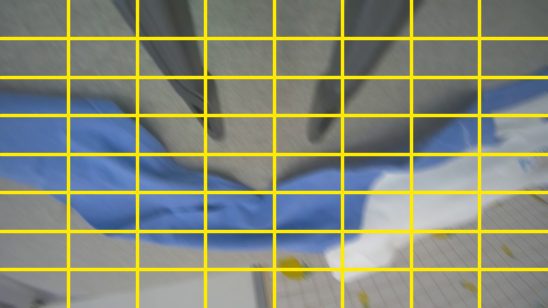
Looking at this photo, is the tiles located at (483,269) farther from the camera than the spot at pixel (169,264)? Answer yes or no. yes
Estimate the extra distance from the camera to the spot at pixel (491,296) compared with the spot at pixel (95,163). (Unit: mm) 516
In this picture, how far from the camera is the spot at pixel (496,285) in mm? 662
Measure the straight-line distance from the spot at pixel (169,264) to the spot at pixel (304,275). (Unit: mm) 620
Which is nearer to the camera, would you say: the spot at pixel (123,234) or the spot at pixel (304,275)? spot at pixel (123,234)
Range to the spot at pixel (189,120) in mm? 131
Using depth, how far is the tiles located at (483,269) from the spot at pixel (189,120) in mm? 1069
